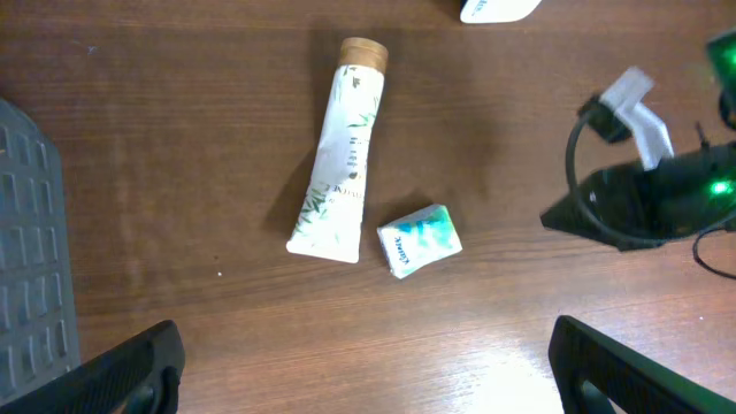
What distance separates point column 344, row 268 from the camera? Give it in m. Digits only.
0.386
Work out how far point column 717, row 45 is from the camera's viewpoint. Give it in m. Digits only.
0.227
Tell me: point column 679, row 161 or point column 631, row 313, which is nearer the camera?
point column 679, row 161
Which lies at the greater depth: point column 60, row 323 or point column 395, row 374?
point column 395, row 374
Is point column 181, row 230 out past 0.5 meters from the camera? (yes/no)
no
